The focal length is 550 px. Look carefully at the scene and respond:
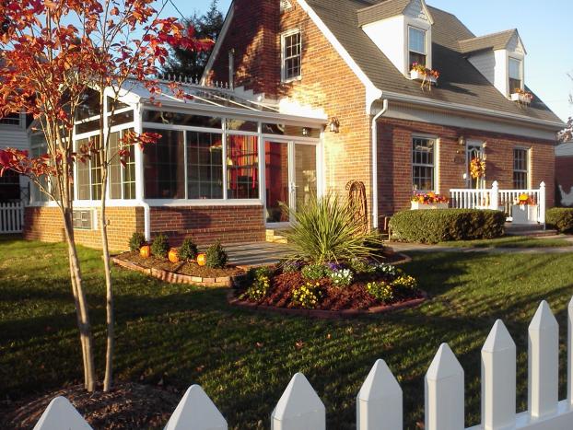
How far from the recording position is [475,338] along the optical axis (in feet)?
17.0

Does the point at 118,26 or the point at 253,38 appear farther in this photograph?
the point at 253,38

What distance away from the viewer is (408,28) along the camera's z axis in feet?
50.5

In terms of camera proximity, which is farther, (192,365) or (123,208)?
(123,208)

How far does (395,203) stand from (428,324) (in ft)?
29.8

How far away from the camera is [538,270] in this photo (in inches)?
345

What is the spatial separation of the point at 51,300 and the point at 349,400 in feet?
15.0

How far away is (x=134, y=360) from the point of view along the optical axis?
4.75 metres

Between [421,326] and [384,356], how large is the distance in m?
1.11

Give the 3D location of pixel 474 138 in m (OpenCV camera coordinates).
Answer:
(5.67, -2.30, 16.64)

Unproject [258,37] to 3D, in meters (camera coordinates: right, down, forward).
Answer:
(-0.84, -5.29, 16.45)

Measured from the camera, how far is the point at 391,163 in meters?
14.5

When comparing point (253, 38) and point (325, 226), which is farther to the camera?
point (253, 38)

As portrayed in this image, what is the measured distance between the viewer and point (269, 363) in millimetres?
4594

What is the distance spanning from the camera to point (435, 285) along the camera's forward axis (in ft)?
25.6

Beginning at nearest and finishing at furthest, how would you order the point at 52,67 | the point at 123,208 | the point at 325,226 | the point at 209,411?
the point at 209,411, the point at 52,67, the point at 325,226, the point at 123,208

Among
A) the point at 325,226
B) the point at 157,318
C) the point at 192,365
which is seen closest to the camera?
the point at 192,365

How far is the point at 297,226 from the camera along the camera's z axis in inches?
310

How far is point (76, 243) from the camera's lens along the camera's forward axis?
518 inches

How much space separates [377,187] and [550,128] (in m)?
9.03

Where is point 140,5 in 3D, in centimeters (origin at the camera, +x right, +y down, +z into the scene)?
(-96, -138, 364)

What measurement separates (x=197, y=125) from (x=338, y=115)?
13.7 feet

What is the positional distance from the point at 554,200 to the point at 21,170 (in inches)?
777
